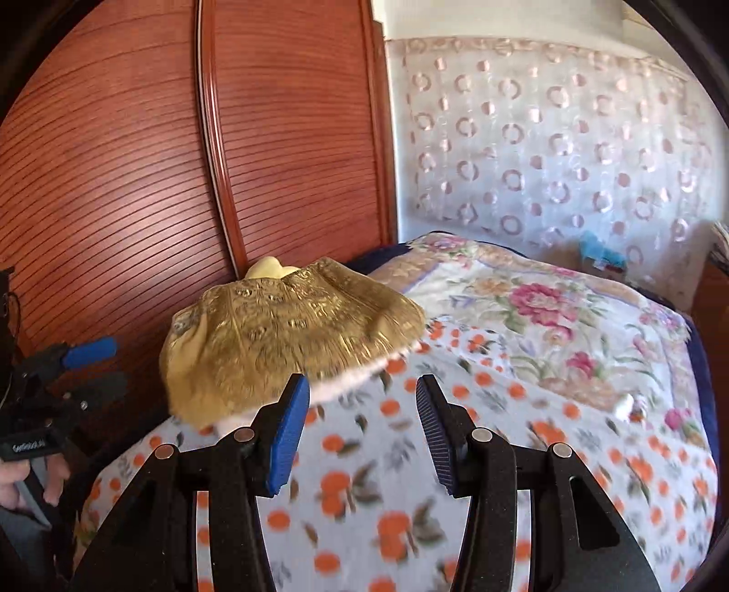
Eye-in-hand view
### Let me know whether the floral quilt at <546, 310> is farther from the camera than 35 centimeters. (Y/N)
Y.

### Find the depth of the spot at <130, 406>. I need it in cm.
54.5

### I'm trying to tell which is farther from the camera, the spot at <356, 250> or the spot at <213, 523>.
spot at <356, 250>

